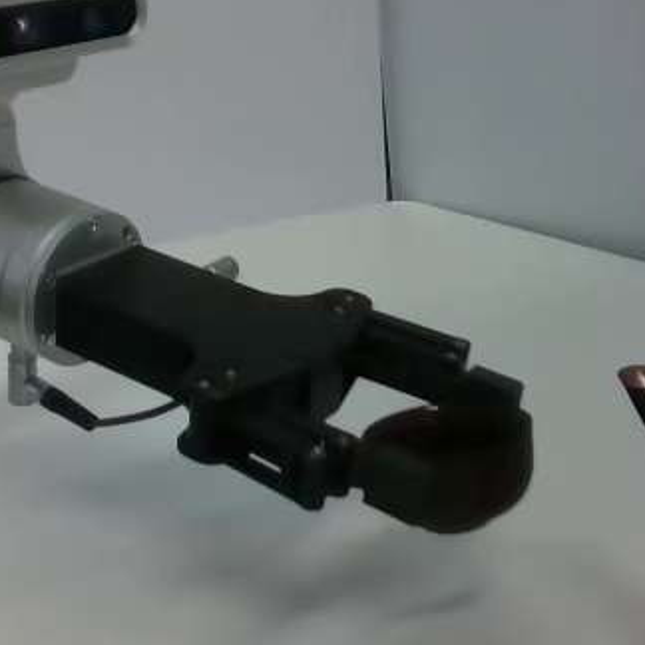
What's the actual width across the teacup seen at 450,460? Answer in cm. Just about 5.4 cm.
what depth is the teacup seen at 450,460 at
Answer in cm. That's 32.9 cm.
